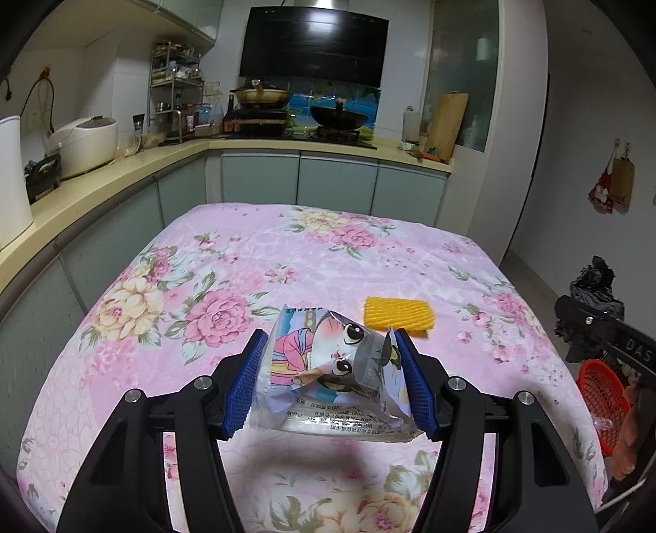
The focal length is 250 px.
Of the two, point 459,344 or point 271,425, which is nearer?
point 271,425

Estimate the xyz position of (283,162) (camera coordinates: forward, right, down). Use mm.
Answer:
(1040, -194, -489)

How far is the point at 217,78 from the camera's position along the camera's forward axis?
1.128m

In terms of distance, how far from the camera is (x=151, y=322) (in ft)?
0.755

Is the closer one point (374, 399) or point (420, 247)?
point (374, 399)

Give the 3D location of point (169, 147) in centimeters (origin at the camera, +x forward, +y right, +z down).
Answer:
(83.2, -67.8, -53.7)

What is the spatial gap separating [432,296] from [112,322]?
413mm

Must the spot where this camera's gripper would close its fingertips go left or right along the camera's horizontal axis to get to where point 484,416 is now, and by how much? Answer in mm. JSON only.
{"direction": "right", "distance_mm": 45}

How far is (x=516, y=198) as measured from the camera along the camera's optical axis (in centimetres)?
91.1

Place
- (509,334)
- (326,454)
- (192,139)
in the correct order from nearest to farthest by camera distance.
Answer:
(326,454), (509,334), (192,139)

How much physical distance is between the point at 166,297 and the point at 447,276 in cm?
40.3

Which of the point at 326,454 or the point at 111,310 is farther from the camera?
the point at 111,310

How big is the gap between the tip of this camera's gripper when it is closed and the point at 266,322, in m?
0.147

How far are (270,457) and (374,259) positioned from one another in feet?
1.018

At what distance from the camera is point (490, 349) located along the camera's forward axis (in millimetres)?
254

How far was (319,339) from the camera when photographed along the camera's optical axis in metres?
0.093

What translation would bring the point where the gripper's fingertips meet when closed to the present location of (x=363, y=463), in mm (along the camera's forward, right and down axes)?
(18, 27, 108)

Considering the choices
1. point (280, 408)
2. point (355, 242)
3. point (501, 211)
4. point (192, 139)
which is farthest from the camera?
point (192, 139)

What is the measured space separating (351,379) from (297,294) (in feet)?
0.733

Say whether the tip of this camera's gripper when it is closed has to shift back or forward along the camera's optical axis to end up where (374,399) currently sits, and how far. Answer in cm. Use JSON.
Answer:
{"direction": "back", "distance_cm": 4.6}

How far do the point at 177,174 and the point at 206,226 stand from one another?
21.41 inches

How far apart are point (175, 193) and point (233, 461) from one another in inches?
34.62

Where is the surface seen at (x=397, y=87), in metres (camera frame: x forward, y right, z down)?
(1.286, 0.461, -1.213)

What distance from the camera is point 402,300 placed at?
28.9 cm

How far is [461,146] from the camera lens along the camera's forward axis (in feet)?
3.246

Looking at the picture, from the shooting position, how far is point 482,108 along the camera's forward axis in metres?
0.790

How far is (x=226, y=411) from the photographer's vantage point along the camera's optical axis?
0.062 metres
